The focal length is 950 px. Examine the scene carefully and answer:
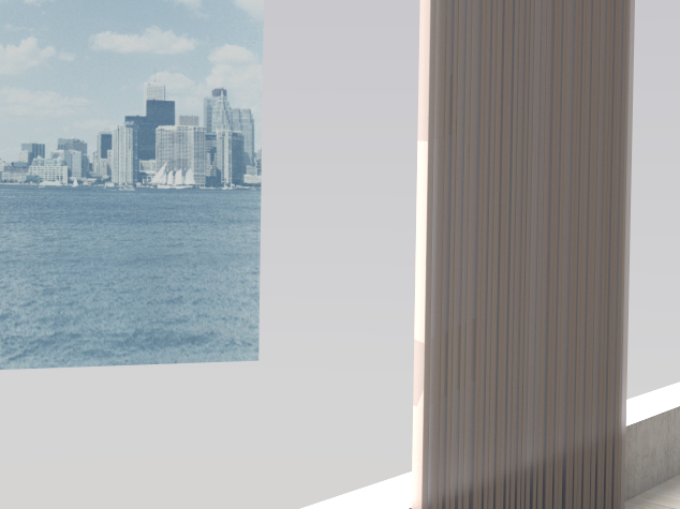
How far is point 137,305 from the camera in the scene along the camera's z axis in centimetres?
3161

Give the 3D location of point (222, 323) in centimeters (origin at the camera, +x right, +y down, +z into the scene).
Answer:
(-403, 235, 3261)

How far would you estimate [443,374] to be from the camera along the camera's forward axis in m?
2.37

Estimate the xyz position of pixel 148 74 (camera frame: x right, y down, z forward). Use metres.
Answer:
(-6.39, -6.02, 31.19)

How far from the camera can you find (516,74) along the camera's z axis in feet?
8.39

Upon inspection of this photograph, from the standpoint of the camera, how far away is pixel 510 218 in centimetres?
258

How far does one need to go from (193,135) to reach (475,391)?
30.1 metres

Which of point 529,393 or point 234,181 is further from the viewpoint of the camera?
point 234,181

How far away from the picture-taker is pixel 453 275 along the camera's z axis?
238cm

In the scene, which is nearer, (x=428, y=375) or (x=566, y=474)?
(x=428, y=375)

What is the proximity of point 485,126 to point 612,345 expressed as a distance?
0.99m

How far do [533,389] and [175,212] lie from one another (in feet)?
97.6

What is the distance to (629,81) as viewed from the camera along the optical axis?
3.09m

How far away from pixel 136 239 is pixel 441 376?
98.2 ft

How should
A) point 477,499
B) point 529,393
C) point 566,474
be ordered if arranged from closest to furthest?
point 477,499
point 529,393
point 566,474

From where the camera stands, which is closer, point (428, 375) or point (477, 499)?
point (428, 375)

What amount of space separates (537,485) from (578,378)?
0.35 m

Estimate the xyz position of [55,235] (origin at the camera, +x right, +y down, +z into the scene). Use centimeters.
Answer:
(-930, -62, 3056)

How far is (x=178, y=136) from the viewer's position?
31665 mm

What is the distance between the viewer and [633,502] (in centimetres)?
338

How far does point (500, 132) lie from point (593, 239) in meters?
0.60

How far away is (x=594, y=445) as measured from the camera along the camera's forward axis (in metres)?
3.01

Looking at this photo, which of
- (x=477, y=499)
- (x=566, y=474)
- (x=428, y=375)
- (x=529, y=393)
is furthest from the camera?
(x=566, y=474)
